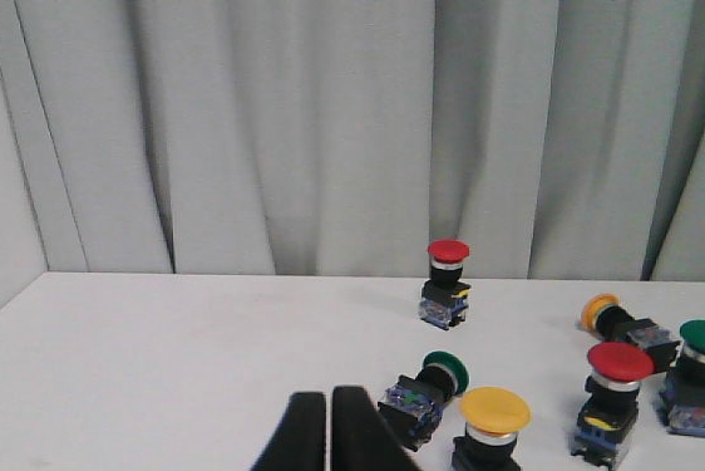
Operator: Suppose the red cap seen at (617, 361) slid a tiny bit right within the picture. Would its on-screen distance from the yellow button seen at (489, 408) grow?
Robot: Yes
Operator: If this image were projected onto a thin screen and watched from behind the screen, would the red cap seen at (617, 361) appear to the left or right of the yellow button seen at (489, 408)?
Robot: Left
